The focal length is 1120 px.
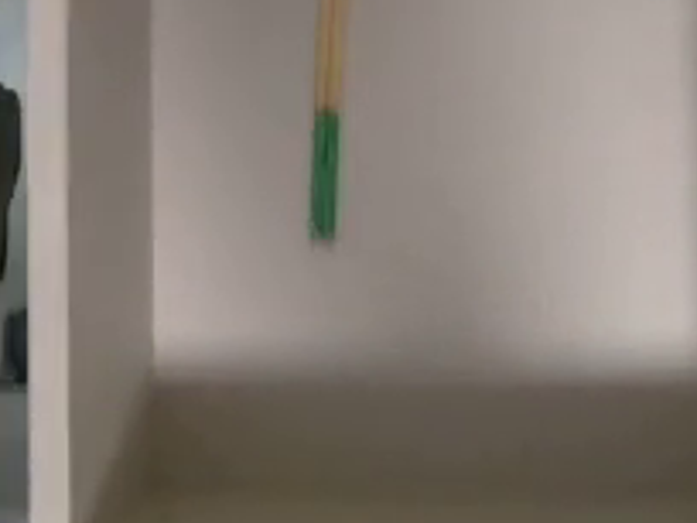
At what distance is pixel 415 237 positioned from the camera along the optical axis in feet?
1.903

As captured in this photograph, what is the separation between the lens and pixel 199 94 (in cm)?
57.3

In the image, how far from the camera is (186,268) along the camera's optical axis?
59.1 centimetres

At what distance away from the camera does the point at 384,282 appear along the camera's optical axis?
0.585 metres

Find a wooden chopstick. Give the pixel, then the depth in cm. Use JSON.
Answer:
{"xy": [326, 42], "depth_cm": 55.9}

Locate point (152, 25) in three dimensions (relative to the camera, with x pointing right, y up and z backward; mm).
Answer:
(-102, 123, -573)

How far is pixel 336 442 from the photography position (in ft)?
1.967

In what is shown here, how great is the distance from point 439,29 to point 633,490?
10.18 inches

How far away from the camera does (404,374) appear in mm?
591

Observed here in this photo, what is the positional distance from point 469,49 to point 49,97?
0.697 feet

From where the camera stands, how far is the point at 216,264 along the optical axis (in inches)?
23.21

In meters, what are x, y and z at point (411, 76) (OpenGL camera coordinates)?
(0.032, 0.094, -0.558)

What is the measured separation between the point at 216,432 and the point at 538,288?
185 mm

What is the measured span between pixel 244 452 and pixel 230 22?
0.743 ft

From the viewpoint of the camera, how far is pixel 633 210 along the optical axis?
567 millimetres
